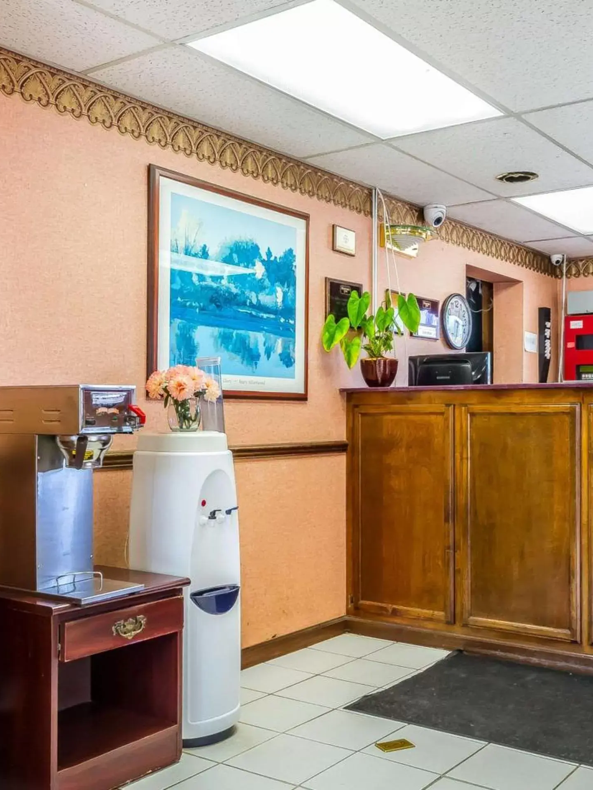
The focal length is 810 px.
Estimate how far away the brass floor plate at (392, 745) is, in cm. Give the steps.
Edge pixels: (377, 748), (412, 743)
Physical size ≈ 13.6 cm
Size in the image = sqrt((412 - 377)^2 + (748 - 743)^2) = 35 px
Depth = focal length * physical size / size in the image = 810 * 13.6 / 35 = 314.7 cm
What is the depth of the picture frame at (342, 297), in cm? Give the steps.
Edge pixels: (336, 279), (336, 320)
Physical size ≈ 24.2 cm
Size in the image = 320 - 279 = 41 px
Depth = focal length * physical size / size in the image = 810 * 24.2 / 41 = 478.1 cm
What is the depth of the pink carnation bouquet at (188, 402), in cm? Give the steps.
Edge pixels: (146, 396), (222, 396)
Physical size ≈ 30.4 cm
Size in the image = 222 - 146 = 76 px
Depth = focal length * physical size / size in the image = 810 * 30.4 / 76 = 324.0 cm
